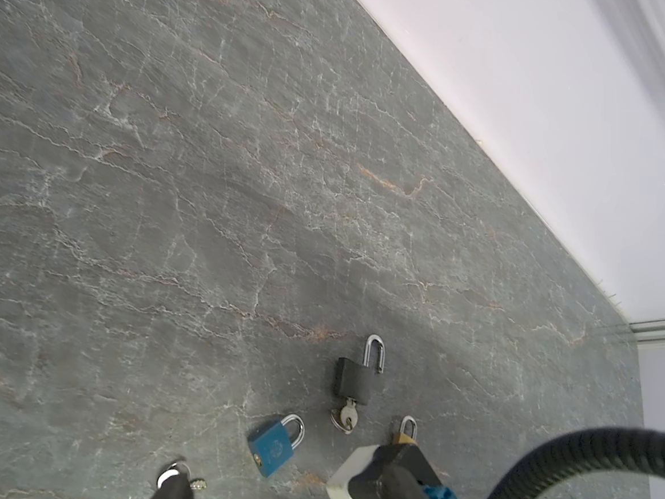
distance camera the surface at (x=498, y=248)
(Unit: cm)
That's 54.0 centimetres.
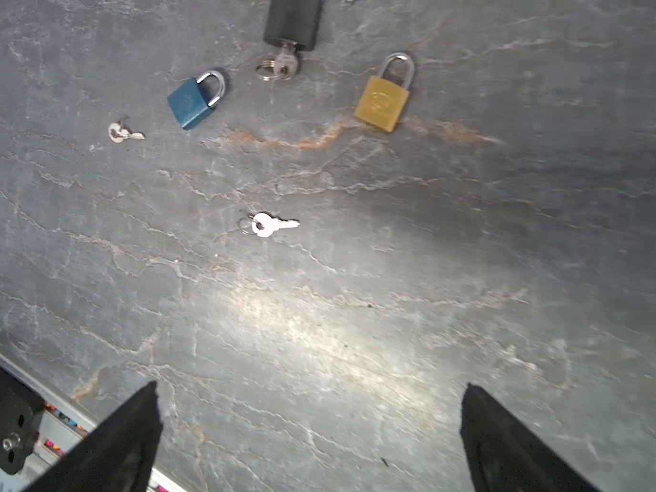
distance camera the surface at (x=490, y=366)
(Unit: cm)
That's 20.1 centimetres.
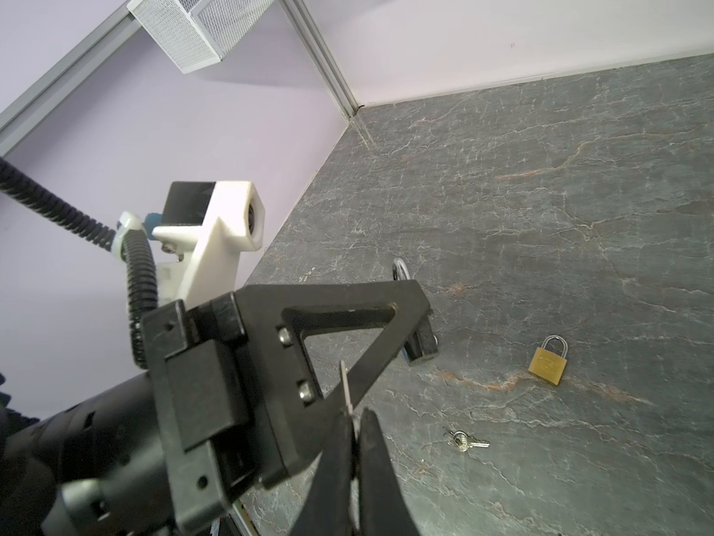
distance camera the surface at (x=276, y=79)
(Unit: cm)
That's 63.6 centimetres.
